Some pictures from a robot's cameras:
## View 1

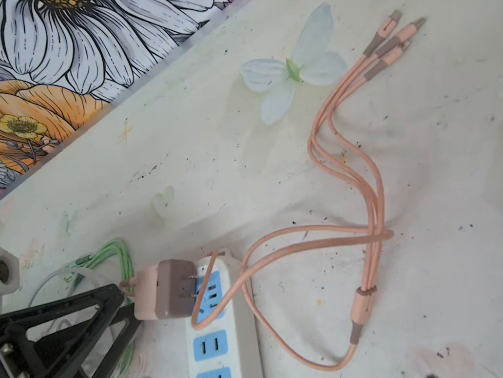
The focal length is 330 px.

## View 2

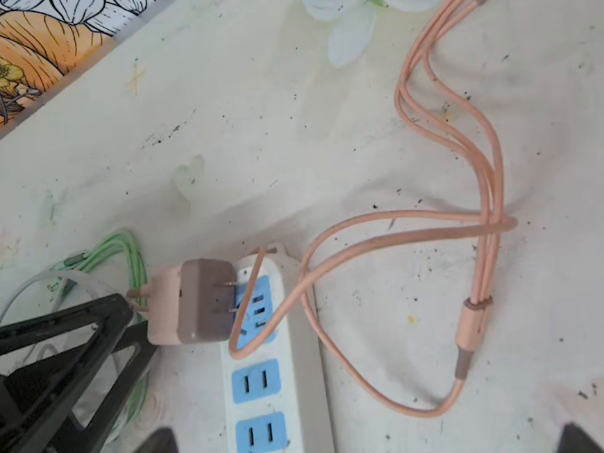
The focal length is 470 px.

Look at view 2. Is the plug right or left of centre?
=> left
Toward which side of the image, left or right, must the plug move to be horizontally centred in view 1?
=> right
